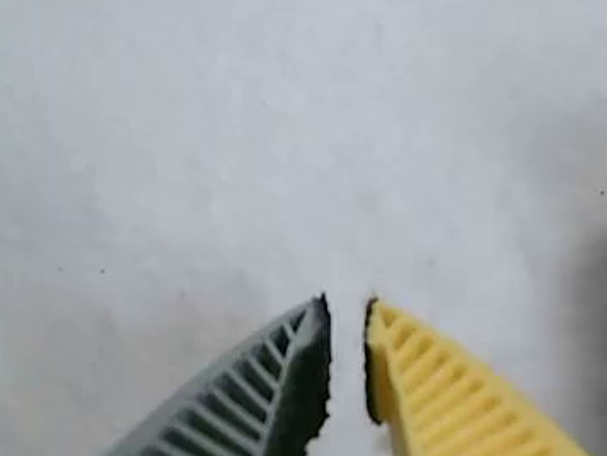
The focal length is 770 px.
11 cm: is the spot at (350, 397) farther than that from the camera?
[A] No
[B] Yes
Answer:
B
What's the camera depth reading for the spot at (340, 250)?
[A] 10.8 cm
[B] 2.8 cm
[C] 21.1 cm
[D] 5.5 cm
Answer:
C
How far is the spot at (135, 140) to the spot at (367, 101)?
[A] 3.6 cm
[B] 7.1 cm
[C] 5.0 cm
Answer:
B
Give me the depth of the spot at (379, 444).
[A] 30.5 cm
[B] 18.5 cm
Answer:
B
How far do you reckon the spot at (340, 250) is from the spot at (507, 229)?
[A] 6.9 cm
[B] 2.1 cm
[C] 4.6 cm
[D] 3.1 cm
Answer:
C
